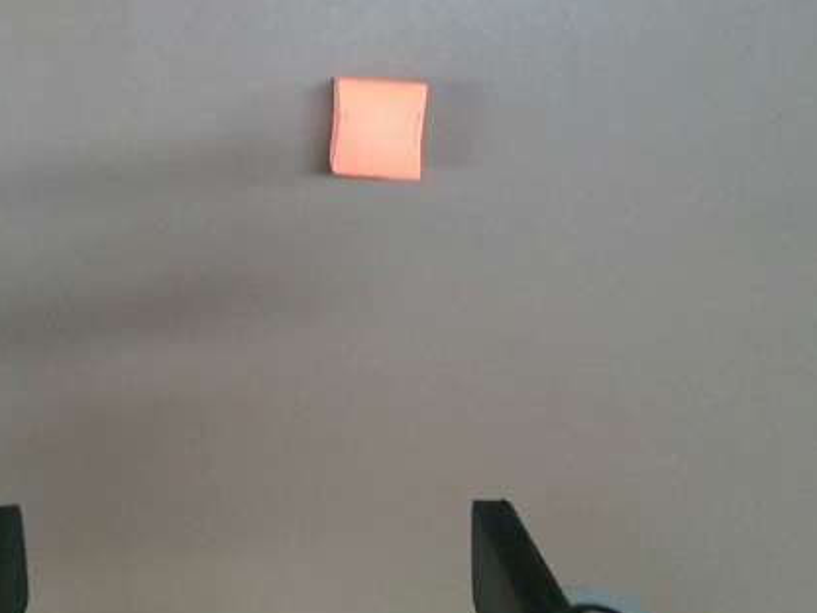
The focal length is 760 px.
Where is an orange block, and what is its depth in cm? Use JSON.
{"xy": [378, 128], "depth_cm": 52.0}
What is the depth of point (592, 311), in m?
0.592
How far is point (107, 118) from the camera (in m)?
0.564
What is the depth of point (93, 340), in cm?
61.0
